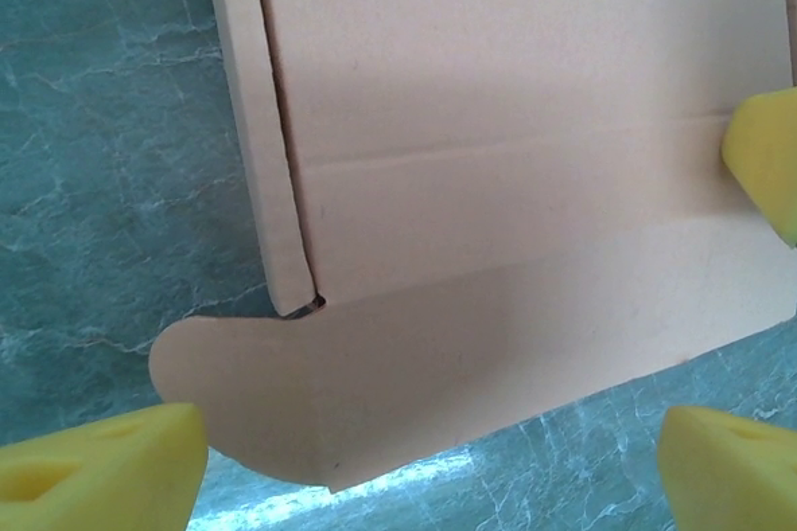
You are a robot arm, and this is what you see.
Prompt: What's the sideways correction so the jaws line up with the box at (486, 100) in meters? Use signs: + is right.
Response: +0.010

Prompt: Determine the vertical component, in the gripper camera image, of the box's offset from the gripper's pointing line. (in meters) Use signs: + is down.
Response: -0.052

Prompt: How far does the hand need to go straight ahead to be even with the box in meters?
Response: 0.031

